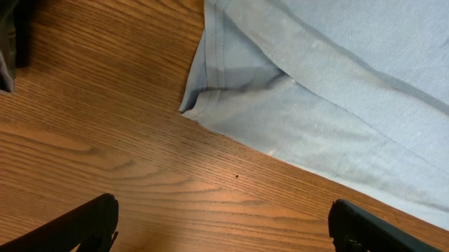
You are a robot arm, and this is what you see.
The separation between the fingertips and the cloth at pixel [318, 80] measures 14.4 cm.
